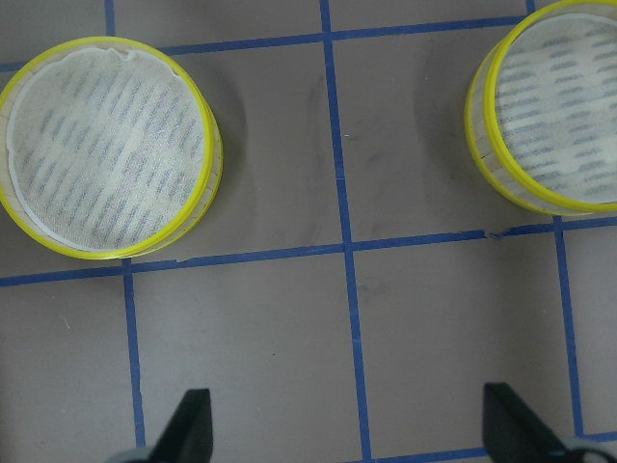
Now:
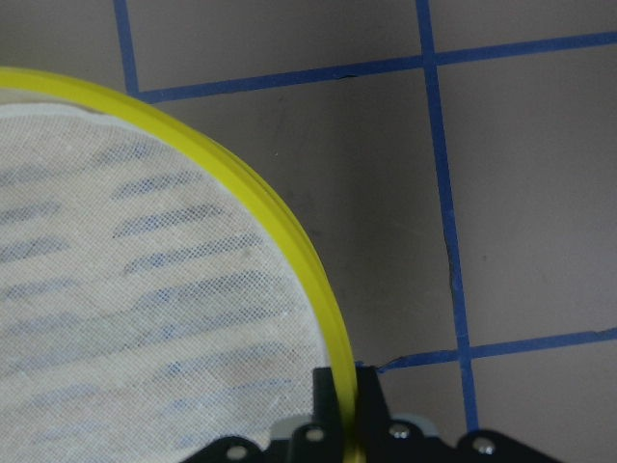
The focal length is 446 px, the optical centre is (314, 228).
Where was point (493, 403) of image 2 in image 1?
[580, 264]
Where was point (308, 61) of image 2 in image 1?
[450, 15]
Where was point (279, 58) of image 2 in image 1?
[429, 12]
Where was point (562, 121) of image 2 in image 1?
out of view
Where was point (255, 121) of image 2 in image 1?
[412, 54]
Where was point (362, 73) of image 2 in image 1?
[487, 25]
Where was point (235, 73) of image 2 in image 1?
[399, 21]
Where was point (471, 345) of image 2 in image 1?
[564, 220]
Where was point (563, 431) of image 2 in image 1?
out of view
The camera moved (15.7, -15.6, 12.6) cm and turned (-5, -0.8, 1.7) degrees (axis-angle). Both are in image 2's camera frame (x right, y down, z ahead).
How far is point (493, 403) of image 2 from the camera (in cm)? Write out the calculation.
Same point in image 1: (580, 264)
Lens distortion: small
With the camera's turn undone = (580, 264) rotated by (5, 0.8, -1.7) degrees = (588, 217)
Parallax in y = 217 − 403 = -186 px
Pixels from centre = 217 − 228 = -11 px
Depth = (focal length × move down − pixels from centre × move ahead) ÷ parallax = (446 × (-15.6) − (-11) × 12.6) ÷ (-186) = (-6957.6 − (-138.6)) ÷ (-186) = -6819 ÷ (-186) = 36.7 cm
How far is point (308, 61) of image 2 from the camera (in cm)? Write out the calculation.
Same point in image 1: (450, 15)
Lens distortion: small
With the camera's turn undone = (450, 15) rotated by (5, 0.8, -1.7) degrees = (456, -40)
Parallax in x = 456 − 308 = 148 px
Pixels from centre = 456 − 314 = 142 px
Depth = (focal length × move right − pixels from centre × move ahead) ÷ parallax = (446 × 15.7 − 142 × 12.6) ÷ 148 = (7002.2 − 1789.2) ÷ 148 = 5213 ÷ 148 = 35.2 cm
